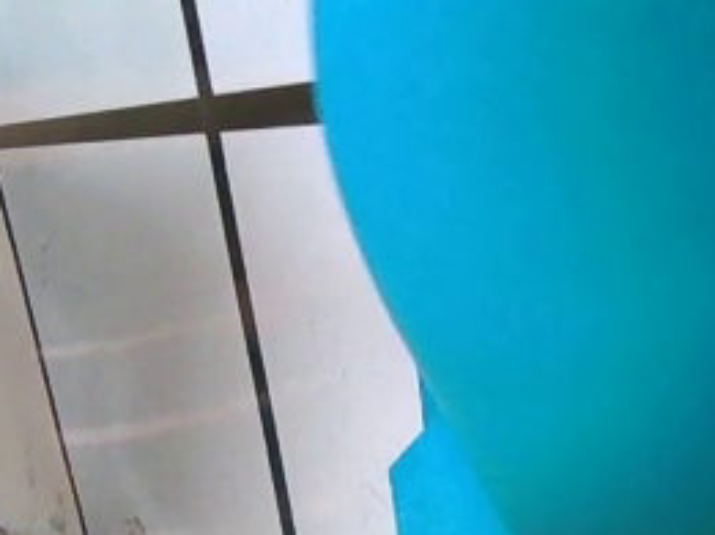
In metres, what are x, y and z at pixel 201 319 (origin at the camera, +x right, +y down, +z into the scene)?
(-0.020, 0.007, 0.146)

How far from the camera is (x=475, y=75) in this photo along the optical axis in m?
0.083

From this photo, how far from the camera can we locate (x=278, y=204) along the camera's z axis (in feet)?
0.395

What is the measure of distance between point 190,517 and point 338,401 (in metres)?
0.061

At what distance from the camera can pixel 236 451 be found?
0.482 feet

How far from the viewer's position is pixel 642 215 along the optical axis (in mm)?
71

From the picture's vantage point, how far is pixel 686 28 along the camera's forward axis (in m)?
0.065

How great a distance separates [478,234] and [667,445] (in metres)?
0.024

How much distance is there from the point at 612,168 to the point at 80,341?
0.462 ft

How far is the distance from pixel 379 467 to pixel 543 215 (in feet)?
0.142

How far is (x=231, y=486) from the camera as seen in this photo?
0.498 feet

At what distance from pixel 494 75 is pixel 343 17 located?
0.82 inches

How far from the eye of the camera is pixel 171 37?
13.4cm

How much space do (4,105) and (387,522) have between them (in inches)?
4.71

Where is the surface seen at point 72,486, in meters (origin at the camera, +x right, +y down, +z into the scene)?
(-0.056, 0.044, 0.227)

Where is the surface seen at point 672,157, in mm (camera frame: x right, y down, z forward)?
(20, -7, 68)

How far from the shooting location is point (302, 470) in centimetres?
13.0

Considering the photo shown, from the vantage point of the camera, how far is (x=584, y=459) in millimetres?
80
